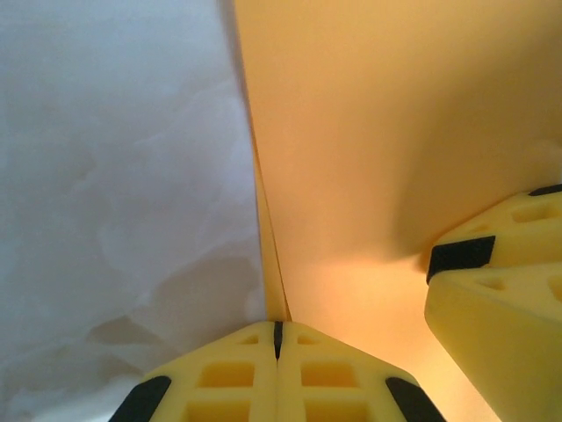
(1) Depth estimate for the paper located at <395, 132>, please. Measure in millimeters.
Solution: About 87 mm
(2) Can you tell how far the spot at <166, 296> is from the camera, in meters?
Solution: About 0.081 m
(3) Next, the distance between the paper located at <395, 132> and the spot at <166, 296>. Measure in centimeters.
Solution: About 6.9 cm
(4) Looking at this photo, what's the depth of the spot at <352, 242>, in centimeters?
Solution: About 9.3 cm
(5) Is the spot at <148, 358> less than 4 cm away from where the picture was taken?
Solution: No
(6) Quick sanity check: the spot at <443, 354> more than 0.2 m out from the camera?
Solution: No
